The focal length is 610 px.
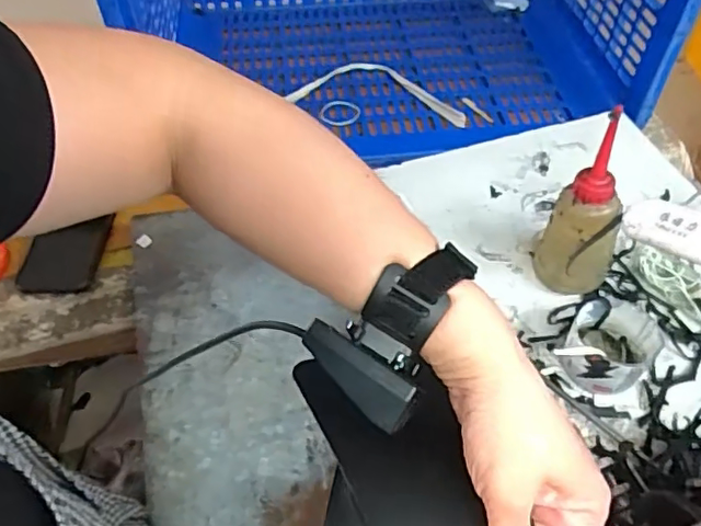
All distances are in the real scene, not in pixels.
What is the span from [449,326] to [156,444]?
304mm

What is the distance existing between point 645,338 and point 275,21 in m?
0.727

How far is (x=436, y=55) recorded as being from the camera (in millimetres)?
917

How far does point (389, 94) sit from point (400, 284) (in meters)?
0.600

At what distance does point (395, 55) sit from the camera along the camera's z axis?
91.8cm

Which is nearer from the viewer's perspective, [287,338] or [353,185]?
[353,185]

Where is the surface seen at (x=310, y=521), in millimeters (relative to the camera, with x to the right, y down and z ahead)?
(-29, 191, 453)

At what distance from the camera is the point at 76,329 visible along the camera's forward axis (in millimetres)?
661

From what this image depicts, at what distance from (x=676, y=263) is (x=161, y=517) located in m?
0.492

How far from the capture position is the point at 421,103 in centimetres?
81.6

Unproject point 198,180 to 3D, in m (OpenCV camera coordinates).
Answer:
(-0.074, -0.041, 0.302)

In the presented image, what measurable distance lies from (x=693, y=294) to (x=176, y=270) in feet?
1.585

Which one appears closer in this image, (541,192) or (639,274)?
(639,274)

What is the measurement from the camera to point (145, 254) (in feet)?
1.985

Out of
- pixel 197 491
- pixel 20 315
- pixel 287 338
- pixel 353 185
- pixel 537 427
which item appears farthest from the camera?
pixel 20 315

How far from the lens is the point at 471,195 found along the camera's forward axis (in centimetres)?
65.6

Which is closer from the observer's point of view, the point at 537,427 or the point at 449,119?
the point at 537,427

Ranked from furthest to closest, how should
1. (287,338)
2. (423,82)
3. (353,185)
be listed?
(423,82) > (287,338) > (353,185)

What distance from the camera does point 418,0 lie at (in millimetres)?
958

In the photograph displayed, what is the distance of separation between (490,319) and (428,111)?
55.5 centimetres

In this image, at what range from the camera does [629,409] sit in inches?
19.98

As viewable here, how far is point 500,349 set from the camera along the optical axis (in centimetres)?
28.8

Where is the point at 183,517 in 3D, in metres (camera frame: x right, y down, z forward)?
(-0.124, 0.189, 0.458)
